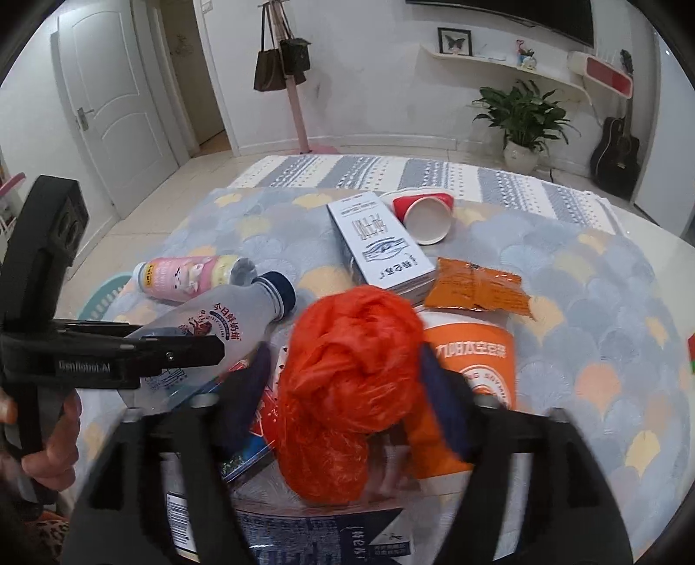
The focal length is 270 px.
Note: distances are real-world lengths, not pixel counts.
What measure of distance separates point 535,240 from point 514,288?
0.422 feet

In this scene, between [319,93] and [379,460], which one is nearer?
[379,460]

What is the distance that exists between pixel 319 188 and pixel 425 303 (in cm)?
28.3

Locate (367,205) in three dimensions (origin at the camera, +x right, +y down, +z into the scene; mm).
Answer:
(20, -77, 262)

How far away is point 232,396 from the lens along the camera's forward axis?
0.246 ft

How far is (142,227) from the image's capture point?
1275 mm

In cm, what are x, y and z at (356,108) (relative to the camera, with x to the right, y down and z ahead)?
(5.2, -101.7, 133.4)

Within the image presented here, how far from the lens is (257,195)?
1.263 ft

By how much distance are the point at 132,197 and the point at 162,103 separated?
2.997ft

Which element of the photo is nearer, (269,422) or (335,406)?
(335,406)

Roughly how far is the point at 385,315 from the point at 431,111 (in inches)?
61.43

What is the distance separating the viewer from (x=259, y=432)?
0.15 metres

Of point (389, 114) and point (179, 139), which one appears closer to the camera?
point (389, 114)

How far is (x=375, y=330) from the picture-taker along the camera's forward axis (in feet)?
0.34

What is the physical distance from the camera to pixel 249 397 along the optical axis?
80 mm

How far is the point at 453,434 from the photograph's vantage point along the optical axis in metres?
0.07

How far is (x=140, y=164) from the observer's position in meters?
1.51
